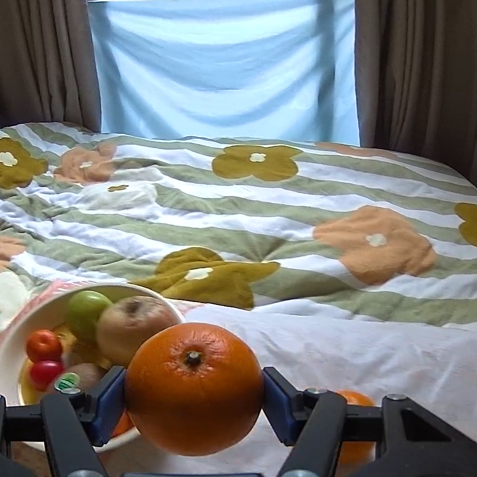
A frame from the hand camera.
For the small orange near (195,378), the width is 4.7 cm.
Seen from the camera, the flowered quilt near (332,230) lies at a depth of 78.6 cm.
From the bowl near (51,314) to the small orange near (195,378) it is 31.2 cm.
The camera depth at the bowl is 38.5 cm.
